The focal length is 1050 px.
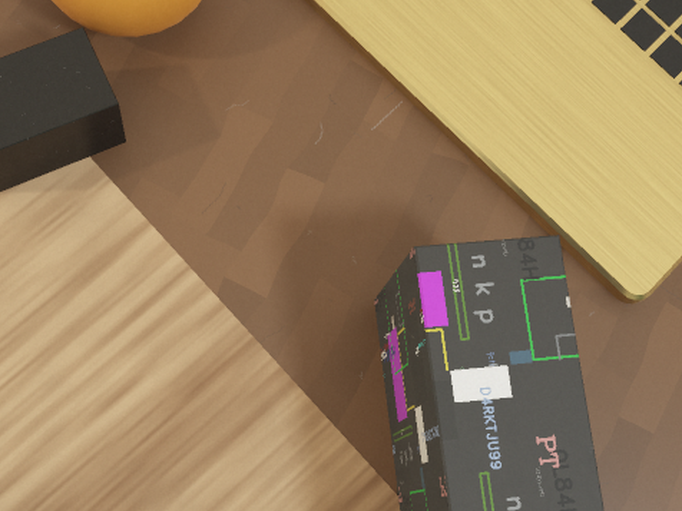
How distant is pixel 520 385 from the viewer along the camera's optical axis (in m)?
0.377

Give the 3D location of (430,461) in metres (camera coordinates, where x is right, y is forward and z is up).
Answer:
(0.033, 0.386, -0.076)

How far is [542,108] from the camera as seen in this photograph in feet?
1.628

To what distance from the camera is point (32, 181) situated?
468mm

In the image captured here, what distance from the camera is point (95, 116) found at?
43.6 cm

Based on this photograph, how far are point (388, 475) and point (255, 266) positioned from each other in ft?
0.359

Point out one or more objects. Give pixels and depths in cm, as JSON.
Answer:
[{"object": "block", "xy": [36, 109], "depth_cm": 43.0}]

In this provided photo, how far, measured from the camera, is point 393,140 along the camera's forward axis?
19.51 inches

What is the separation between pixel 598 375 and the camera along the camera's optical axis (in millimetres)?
479

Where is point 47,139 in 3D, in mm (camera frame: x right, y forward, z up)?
(-122, 436, 48)

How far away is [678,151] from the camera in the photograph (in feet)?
1.639

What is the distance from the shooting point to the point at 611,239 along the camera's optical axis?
48.4 cm
